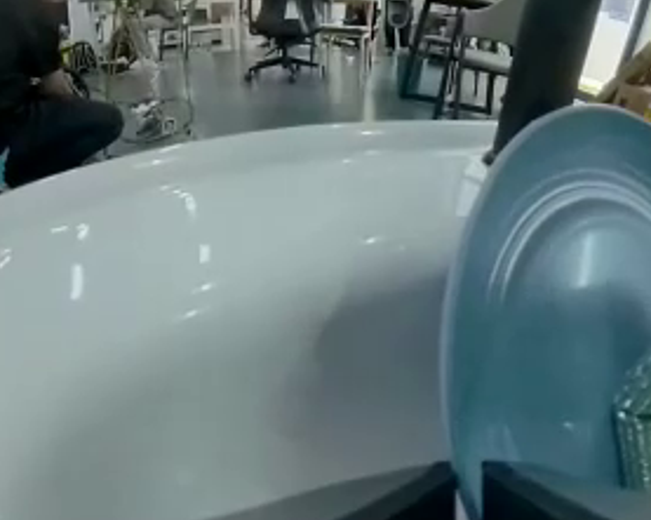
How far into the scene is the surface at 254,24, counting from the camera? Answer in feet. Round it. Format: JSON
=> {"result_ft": 9}
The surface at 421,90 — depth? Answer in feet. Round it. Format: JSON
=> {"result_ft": 8}
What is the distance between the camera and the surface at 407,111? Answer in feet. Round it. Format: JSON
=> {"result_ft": 7}
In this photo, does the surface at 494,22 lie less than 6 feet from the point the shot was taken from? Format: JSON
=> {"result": true}
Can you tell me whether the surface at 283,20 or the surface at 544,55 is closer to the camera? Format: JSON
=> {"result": "surface at 544,55"}
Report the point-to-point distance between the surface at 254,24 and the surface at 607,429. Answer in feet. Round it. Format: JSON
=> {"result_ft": 10}
